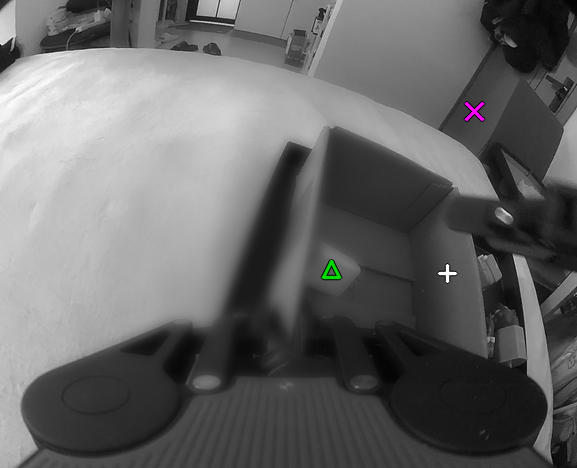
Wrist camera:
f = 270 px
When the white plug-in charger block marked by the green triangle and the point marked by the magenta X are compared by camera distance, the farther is the point marked by the magenta X.
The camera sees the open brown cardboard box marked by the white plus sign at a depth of 22.0 cm.
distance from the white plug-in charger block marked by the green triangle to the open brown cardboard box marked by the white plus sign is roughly 11.7 cm
